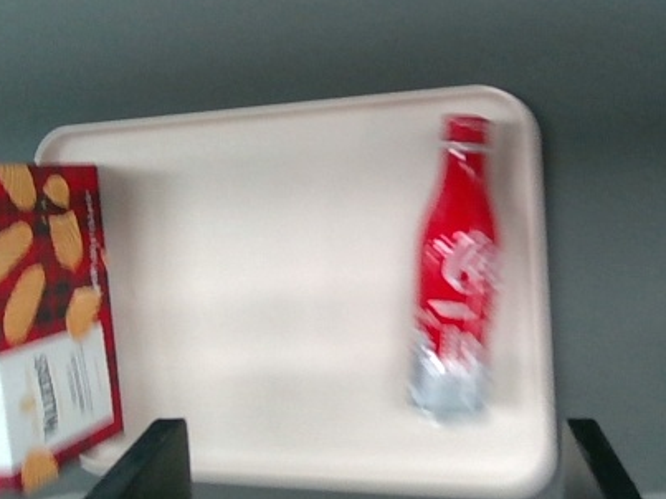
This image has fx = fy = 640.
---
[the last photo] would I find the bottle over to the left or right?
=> right
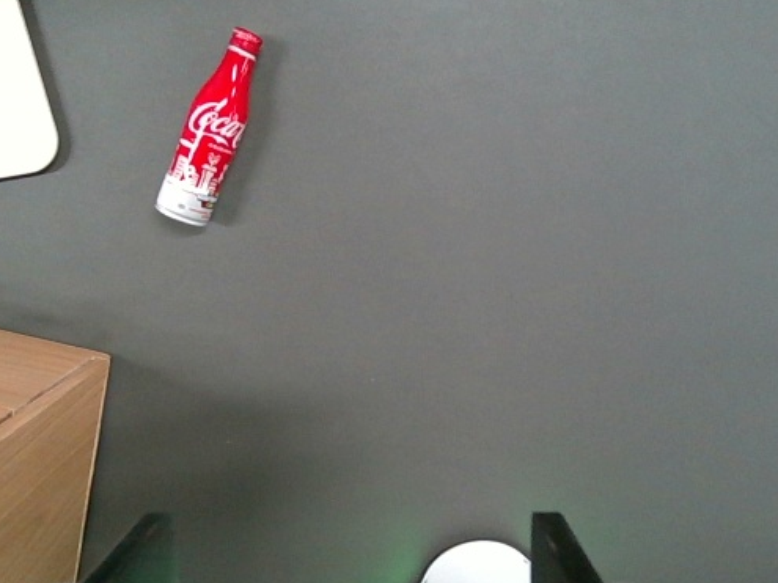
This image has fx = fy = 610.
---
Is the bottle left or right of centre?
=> left
